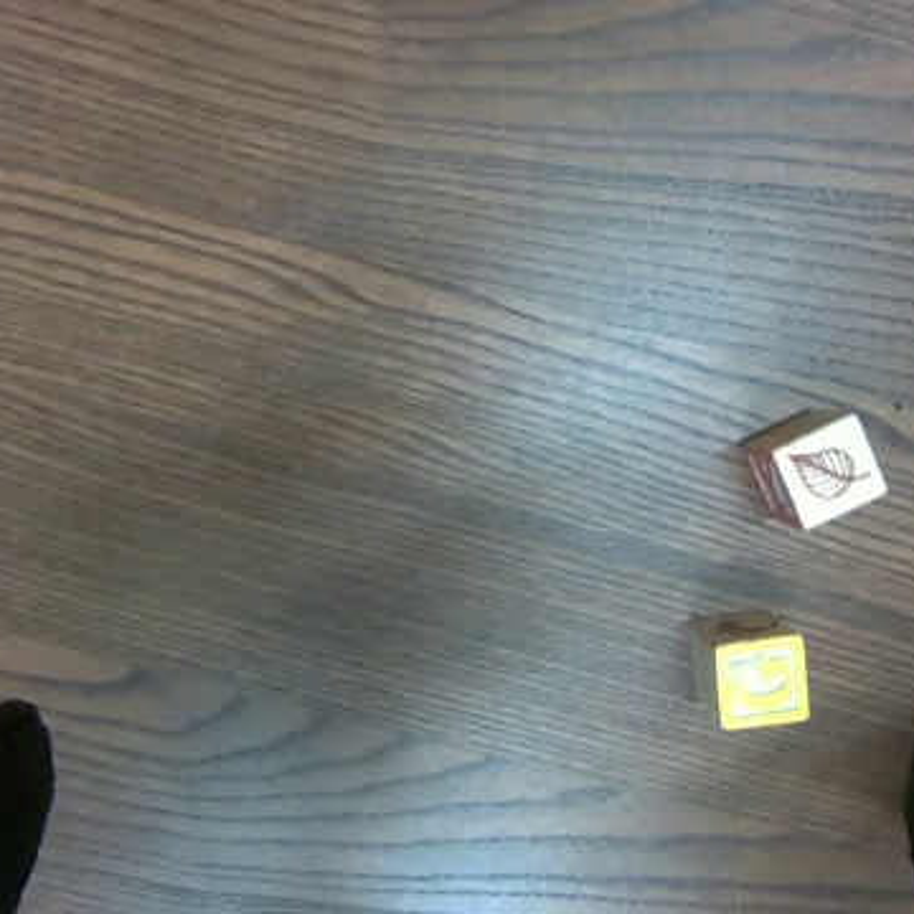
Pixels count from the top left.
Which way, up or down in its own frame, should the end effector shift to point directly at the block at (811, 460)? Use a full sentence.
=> In the end effector's frame, pointing straight at the block at (811, 460) requires the gripper to move down.
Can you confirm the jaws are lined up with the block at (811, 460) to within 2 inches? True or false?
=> false
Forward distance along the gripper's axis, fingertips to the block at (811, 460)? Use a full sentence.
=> Along the gripper's pointing direction, the block at (811, 460) lies ahead of the fingertips by 6.7 inches.
